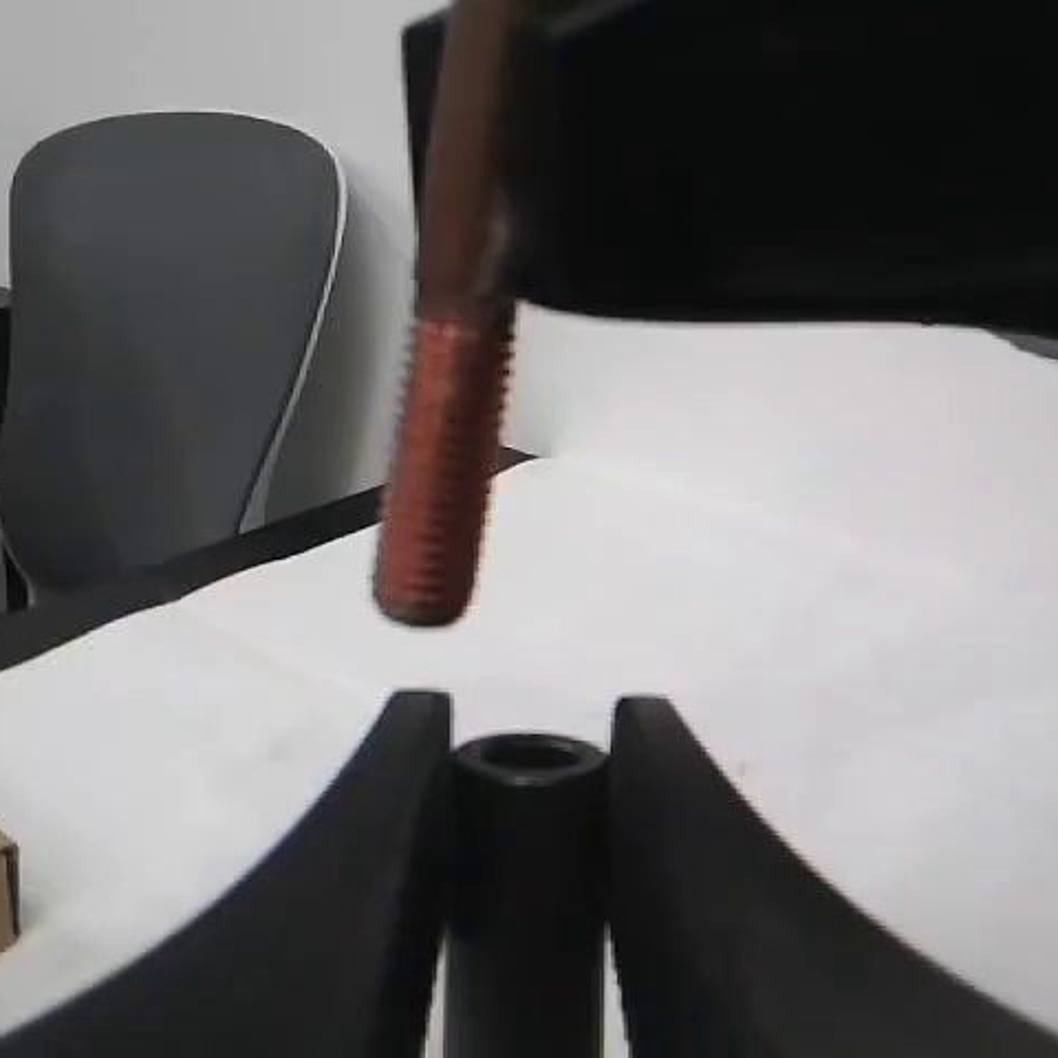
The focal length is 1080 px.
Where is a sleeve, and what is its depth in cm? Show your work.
Position in the image: (527, 862)
Opposite edges: (450, 894), (602, 897)
Apparent span = sqrt((602 - 450)^2 + (897 - 894)^2) = 152 px
Physical span ≈ 1.5 cm
Distance = focal length * physical span / apparent span = 1080 * 1.5 / 152 = 10.7 cm
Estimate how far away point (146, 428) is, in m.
1.068
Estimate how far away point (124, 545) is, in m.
1.107
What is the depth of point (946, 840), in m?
0.488
